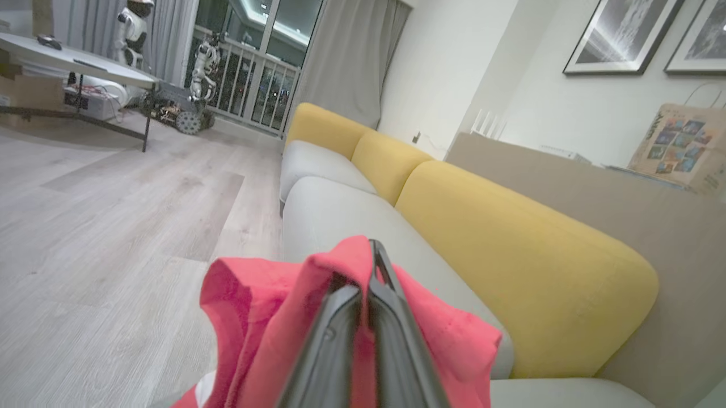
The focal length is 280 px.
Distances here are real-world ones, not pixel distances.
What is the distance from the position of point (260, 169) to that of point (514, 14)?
7.180 feet

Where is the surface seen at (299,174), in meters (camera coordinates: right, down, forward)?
(-0.355, -0.172, 1.613)

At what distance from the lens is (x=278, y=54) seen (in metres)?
3.473

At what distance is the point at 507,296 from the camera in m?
0.853

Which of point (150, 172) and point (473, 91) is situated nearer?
point (150, 172)

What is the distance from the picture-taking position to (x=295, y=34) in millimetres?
3443

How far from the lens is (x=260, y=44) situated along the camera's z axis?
3390 mm

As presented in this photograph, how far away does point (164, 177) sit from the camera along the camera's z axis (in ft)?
5.407

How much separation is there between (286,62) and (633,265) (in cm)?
378.0

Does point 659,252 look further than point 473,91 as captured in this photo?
No

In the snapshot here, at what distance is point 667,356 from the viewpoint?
27.31 inches

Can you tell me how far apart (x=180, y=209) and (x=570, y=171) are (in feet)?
5.694

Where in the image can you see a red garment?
(255, 300)

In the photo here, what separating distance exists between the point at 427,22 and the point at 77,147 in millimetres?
3029

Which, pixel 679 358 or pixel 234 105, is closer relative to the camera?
pixel 679 358

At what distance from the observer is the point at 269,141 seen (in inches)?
139.42

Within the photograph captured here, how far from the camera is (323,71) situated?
10.781ft

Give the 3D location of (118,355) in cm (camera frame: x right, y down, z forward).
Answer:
(-58.4, 36.1, 66.3)
